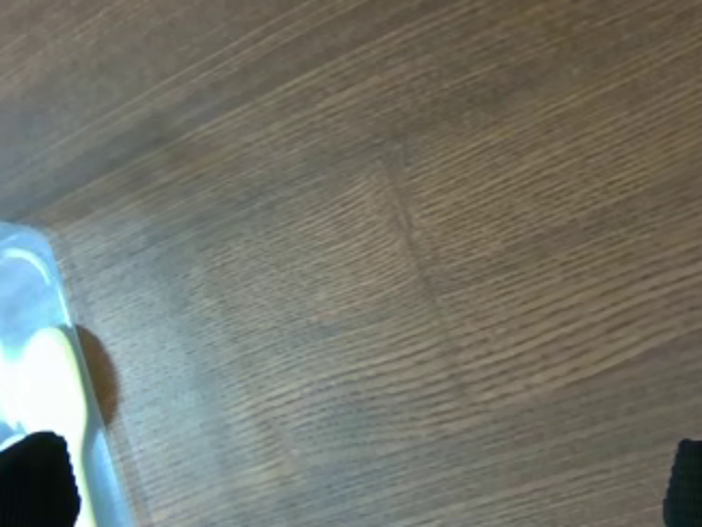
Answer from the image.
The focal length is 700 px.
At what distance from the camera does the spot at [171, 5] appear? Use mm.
About 294 millimeters from the camera.
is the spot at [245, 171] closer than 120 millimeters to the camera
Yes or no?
No.
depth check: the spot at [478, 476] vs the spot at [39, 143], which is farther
I'd go with the spot at [39, 143].
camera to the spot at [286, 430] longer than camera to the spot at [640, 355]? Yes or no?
Yes.
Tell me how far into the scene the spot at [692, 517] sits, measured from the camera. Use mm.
89 millimeters, roughly.
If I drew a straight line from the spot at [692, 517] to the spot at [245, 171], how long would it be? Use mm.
It's about 224 millimeters.
